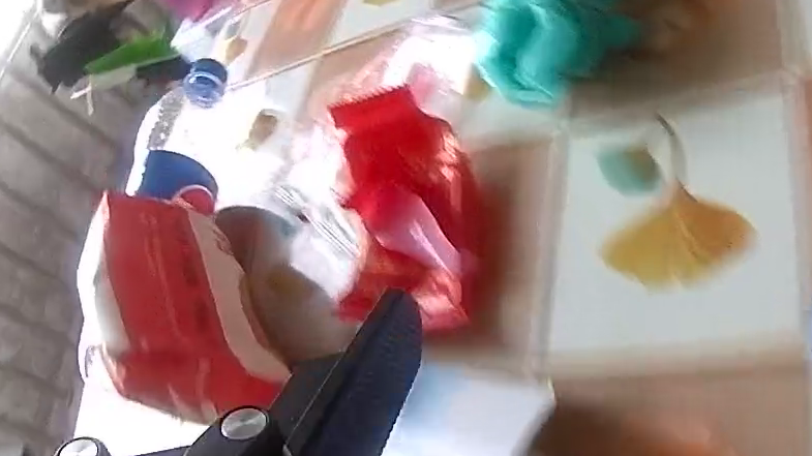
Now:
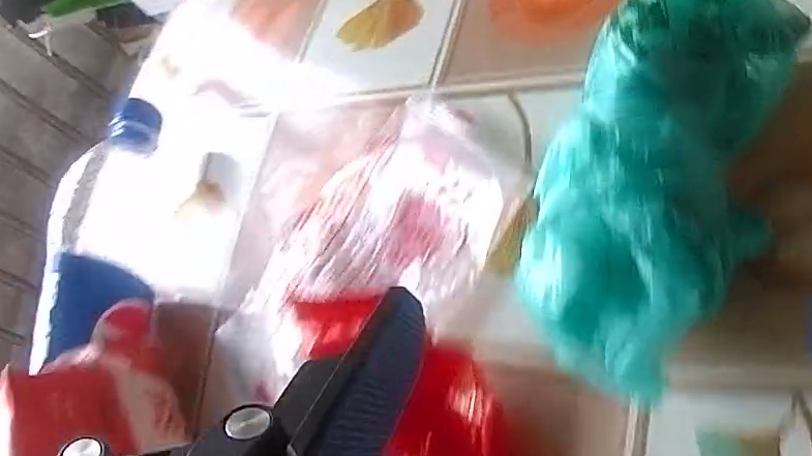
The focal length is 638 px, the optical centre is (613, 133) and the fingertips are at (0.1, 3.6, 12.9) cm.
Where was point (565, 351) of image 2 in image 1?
[500, 85]
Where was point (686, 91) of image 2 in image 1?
out of view
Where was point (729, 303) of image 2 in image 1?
[607, 62]
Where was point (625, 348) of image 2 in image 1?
[531, 61]
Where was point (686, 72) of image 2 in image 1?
out of view
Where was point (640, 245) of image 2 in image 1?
[538, 3]
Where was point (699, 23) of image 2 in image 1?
out of view
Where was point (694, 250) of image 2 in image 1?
[572, 9]
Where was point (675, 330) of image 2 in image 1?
[564, 52]
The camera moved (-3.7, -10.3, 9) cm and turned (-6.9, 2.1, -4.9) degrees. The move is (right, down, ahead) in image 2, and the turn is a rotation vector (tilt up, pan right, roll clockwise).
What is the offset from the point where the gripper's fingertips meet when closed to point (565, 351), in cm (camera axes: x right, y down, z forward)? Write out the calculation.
In image 1: (500, 85)
Lens distortion: small
Corrected for the turn = (500, 85) rotated by (6.9, -2.1, 4.9) degrees = (481, -5)
Disparity in y = -5 - 351 = -356 px
Pixels from centre = -5 - 133 = -138 px
Depth = (focal length * move down - pixels from centre * move ahead) / disparity = (638 * (-10.3) - (-138) * 9) / (-356) = (-6571.4 - (-1242)) / (-356) = -5329.4 / (-356) = 15.0 cm
Right of the camera ~ -1.2 cm
Down from the camera ~ 5.3 cm
From the fingertips = (right, down, depth) - fingertips = (-1.2, 5.3, 15.0) - (0.1, 3.6, 12.9) = (-1.3, 1.7, 2.1) cm
Between the fingers? no
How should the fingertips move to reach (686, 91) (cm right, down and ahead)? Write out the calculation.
In image 1: out of view, so can't triangulate
Estimated depth ~ 15.8 cm
Right of the camera = (x - centre x) * depth / focal length = (686 - 613) * 15.8 / 638 = 1.8 cm
Down from the camera = (y - centre y) * depth / focal length = (91 - 133) * 15.8 / 638 = -1.0 cm
From the fingertips = (right, down, depth) - fingertips = (1.8, -1.0, 15.8) - (0.1, 3.6, 12.9) = (1.7, -4.6, 2.9) cm
Between the fingers? no
